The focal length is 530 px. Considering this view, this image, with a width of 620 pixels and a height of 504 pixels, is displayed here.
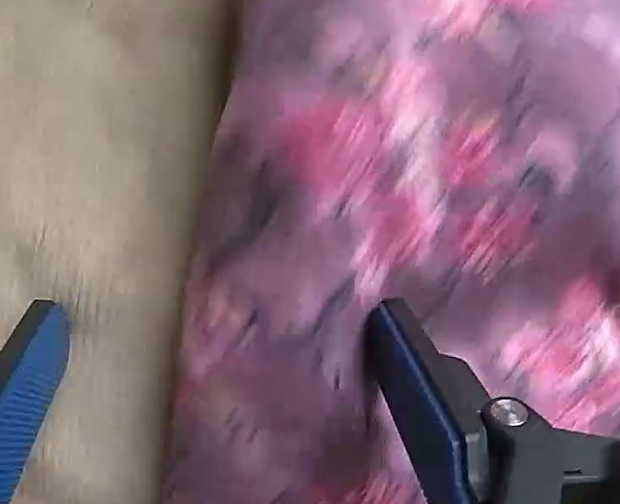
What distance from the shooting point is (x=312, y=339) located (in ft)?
0.361

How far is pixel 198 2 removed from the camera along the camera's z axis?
0.133 meters

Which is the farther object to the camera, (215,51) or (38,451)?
(215,51)

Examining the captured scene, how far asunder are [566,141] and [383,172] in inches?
2.53

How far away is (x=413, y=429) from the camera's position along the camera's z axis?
95 millimetres

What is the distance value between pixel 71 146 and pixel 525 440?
0.116 m

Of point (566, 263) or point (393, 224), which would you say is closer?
point (393, 224)

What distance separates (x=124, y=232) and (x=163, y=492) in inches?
2.54

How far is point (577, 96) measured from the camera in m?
0.137

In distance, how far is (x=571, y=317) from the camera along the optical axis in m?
0.149

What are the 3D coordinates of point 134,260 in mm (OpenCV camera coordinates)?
(-41, 2, 121)

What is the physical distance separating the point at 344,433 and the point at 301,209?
5.3 centimetres

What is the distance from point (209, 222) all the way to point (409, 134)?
0.159 feet

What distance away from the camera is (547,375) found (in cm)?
14.8

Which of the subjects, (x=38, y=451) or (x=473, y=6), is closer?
(x=38, y=451)

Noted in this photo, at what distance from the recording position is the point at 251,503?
4.13 inches

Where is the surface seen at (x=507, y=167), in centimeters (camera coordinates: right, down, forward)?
(5.3, -2.1, 13.3)

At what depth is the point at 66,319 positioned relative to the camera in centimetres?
11.3

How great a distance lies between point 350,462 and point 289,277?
0.158 ft

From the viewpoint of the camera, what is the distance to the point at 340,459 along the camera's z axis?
116 millimetres

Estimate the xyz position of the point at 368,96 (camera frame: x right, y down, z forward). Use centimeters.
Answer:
(1.3, -3.2, 10.5)
